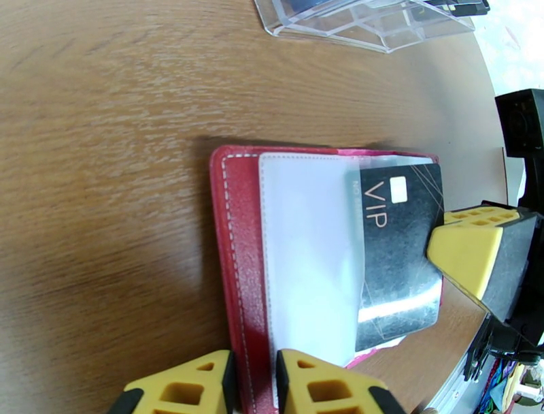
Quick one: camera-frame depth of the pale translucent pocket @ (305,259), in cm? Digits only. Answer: 9.3
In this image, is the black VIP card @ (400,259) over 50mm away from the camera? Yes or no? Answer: Yes
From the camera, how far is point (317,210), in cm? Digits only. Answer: 9.5
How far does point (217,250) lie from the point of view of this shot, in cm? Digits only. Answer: 8.8
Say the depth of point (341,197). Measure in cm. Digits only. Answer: 10.0
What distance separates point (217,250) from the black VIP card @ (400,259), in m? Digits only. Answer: 0.078
